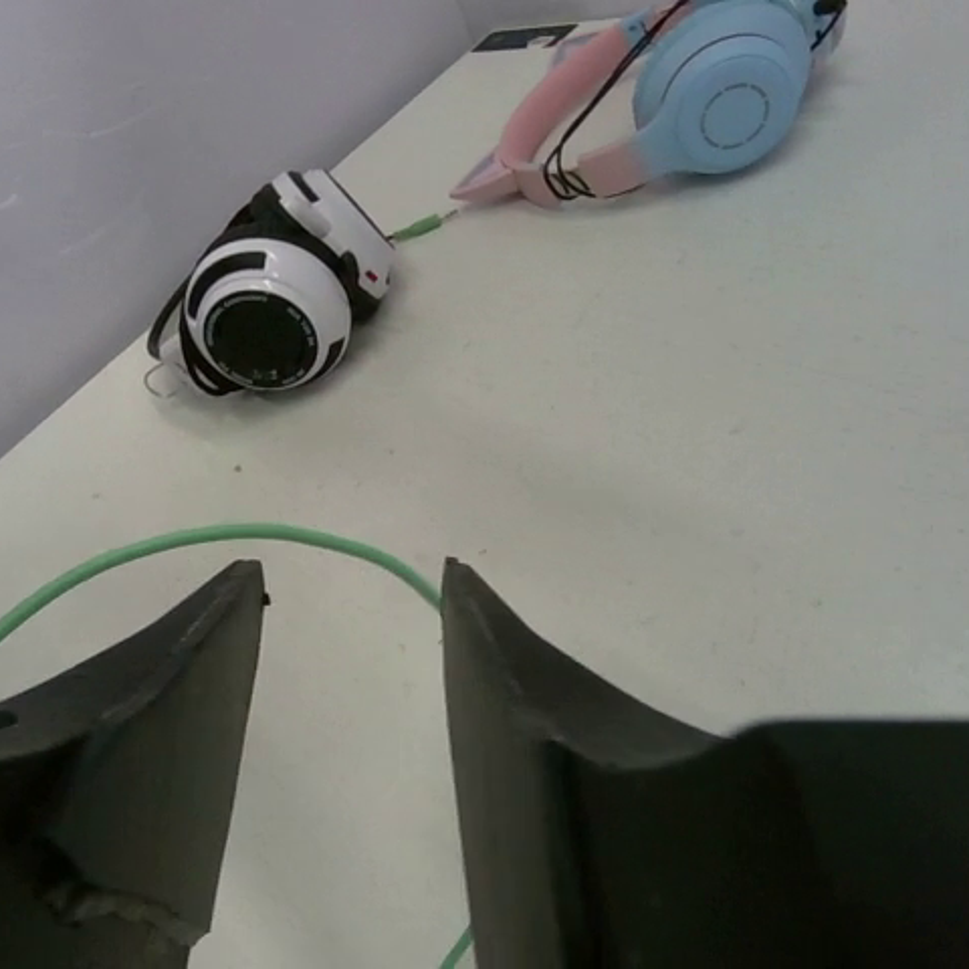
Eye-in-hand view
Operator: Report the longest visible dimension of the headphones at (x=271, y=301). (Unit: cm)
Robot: 14.9 centimeters
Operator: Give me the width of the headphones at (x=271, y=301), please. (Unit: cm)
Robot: 9.4 centimeters
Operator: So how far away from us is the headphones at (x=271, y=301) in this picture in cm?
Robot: 43.6 centimeters
